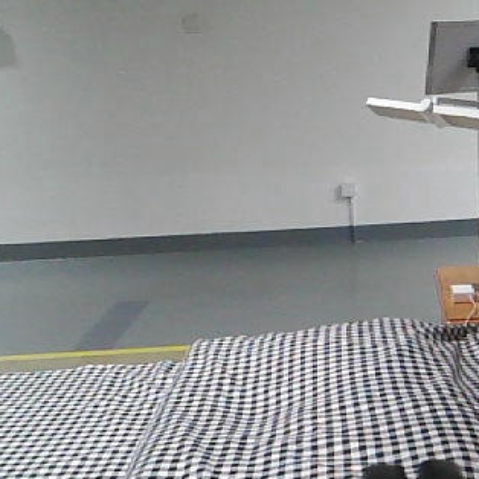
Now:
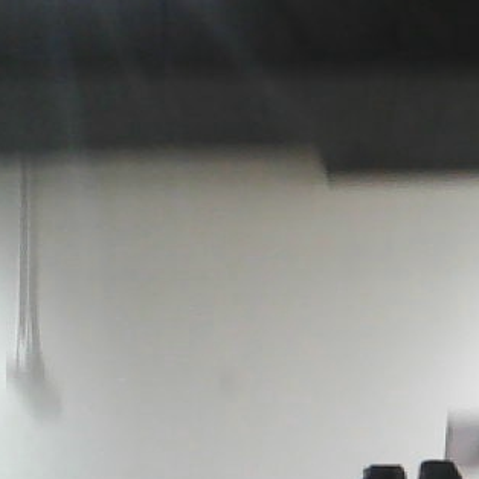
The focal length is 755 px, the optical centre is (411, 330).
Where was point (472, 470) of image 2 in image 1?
[454, 95]
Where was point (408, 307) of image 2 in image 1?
out of view
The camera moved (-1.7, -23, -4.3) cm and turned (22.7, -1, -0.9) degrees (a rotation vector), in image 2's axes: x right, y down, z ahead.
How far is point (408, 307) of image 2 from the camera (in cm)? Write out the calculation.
In image 1: out of view, so can't triangulate
Estimated depth ≈ 424.2 cm
